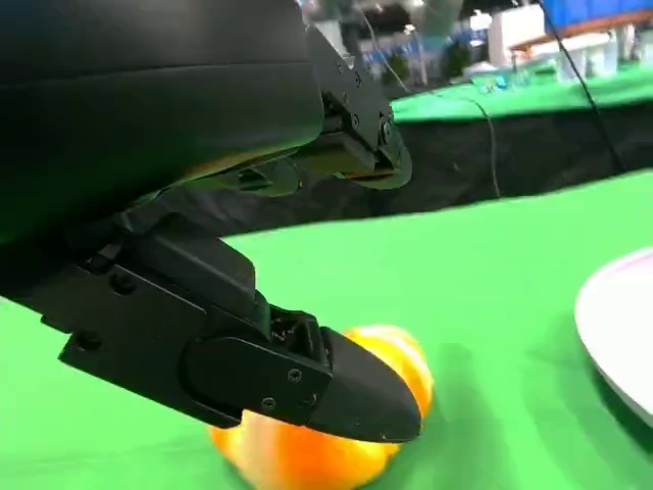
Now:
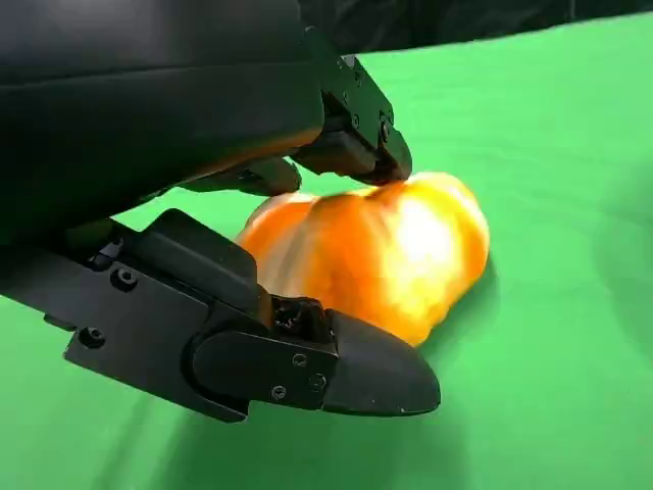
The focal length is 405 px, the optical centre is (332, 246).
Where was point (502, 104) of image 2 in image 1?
[442, 266]
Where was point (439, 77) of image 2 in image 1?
[391, 243]
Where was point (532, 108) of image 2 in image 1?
[465, 270]
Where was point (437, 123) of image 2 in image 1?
[390, 282]
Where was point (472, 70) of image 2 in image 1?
[418, 238]
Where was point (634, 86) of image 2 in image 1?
[540, 252]
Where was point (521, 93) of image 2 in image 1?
[457, 257]
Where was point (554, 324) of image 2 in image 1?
[490, 453]
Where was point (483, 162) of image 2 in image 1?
[428, 315]
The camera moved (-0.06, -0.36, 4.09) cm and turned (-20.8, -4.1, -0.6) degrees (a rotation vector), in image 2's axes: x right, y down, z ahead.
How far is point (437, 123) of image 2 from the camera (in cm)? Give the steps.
In image 1: (390, 282)
Lens distortion: small
With the camera's turn undone = (390, 282) rotated by (20.8, 4.1, 0.6) degrees = (423, 132)
Shift in x = 423 - 437 = -14 px
Pixels from centre = 423 - 332 = 91 px
Depth = (focal length * move right - pixels from centre * move ahead) / shift = (405 * (-0.06) - 91 * 4.09) / (-14) = (-24.3 - 372.19) / (-14) = -396.49 / (-14) = 28.3 cm
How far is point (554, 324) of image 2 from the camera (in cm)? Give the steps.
In image 1: (490, 453)
Lens distortion: small
With the camera's turn undone = (490, 453) rotated by (20.8, 4.1, 0.6) degrees = (504, 295)
Shift in x = 504 - 554 = -50 px
Pixels from centre = 504 - 332 = 172 px
Depth = (focal length * move right - pixels from centre * move ahead) / shift = (405 * (-0.06) - 172 * 4.09) / (-50) = (-24.3 - 703.48) / (-50) = -727.78 / (-50) = 14.6 cm
